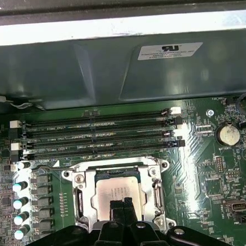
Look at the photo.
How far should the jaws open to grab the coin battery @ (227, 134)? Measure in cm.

2.3 cm

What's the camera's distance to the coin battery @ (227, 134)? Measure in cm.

21.3 cm

